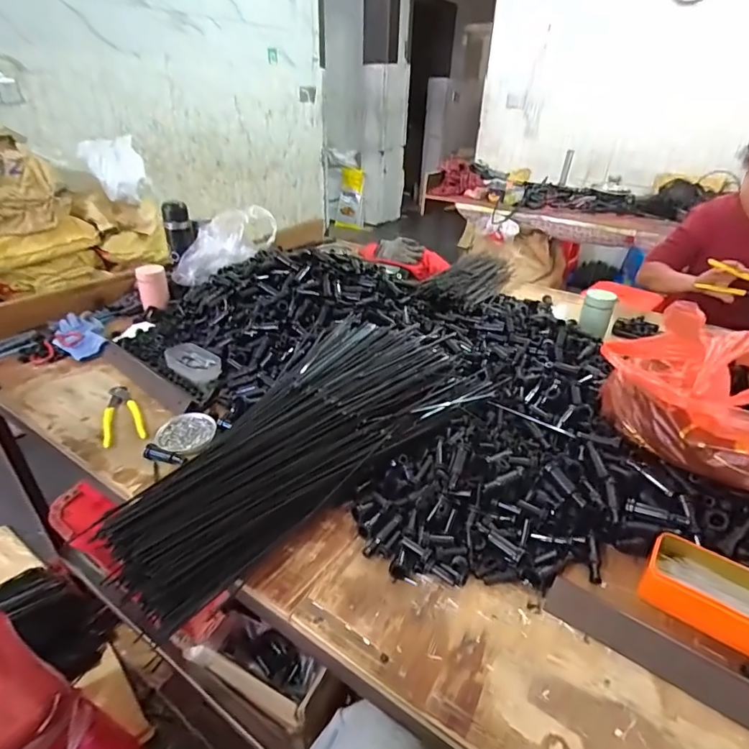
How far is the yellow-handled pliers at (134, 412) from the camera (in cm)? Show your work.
Edges: (112, 387), (112, 445)
Real size parallel to the image plane ~ 10.0 cm
Apparent size = 445 - 387 = 58 px
Focal length ~ 460 px
Distance from the camera = focal length * real size / apparent size = 460 * 10.0 / 58 = 79.3 cm
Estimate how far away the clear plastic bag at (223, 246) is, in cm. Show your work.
Edges: (171, 276), (276, 221)
Real size parallel to the image plane ~ 29.3 cm
Apparent size = sqrt((276 - 171)**2 + (276 - 221)**2) = 119 px
Distance from the camera = focal length * real size / apparent size = 460 * 29.3 / 119 = 113.3 cm
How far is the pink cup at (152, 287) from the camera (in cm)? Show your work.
Edges: (152, 264), (152, 308)
Real size parallel to the image plane ~ 10.9 cm
Apparent size = 308 - 264 = 44 px
Distance from the camera = focal length * real size / apparent size = 460 * 10.9 / 44 = 114.0 cm
